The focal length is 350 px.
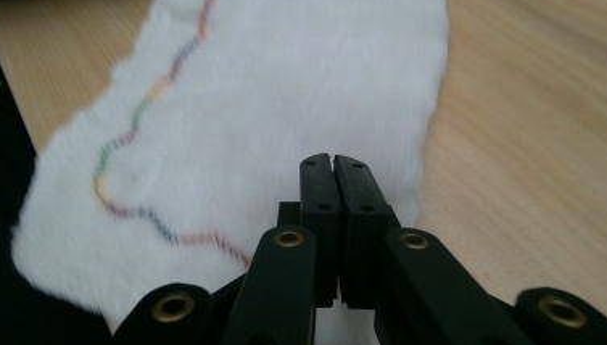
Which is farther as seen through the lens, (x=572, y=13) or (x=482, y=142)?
(x=572, y=13)

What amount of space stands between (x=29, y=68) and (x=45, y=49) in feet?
0.05

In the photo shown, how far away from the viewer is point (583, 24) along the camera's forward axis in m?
0.17

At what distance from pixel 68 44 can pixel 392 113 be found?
169mm

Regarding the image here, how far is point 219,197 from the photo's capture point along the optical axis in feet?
0.36

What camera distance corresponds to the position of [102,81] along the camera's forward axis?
0.545 ft

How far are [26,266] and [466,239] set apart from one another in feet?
0.48

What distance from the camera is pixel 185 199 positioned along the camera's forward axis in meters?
0.11

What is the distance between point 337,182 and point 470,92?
9.4 cm

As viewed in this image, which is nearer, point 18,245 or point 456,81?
point 18,245

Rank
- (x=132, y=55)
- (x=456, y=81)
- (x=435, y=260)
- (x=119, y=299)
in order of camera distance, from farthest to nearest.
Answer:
(x=132, y=55) → (x=456, y=81) → (x=119, y=299) → (x=435, y=260)

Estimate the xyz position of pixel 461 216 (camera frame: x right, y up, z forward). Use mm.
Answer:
(55, -16, 122)

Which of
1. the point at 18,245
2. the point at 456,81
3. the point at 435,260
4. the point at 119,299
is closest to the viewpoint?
the point at 435,260

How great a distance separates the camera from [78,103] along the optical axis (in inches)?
6.29

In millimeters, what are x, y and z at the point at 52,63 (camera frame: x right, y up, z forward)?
(-127, 55, 175)

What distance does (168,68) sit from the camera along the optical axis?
0.17 m

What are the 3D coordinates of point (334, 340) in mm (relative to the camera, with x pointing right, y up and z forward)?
(8, -42, 86)

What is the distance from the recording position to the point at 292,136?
136mm

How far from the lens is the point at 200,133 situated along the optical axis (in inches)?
5.67

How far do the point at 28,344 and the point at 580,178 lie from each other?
0.646 ft

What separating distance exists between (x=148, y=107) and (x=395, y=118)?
0.352ft

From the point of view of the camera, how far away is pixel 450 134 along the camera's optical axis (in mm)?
139

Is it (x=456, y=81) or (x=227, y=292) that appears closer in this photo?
(x=227, y=292)
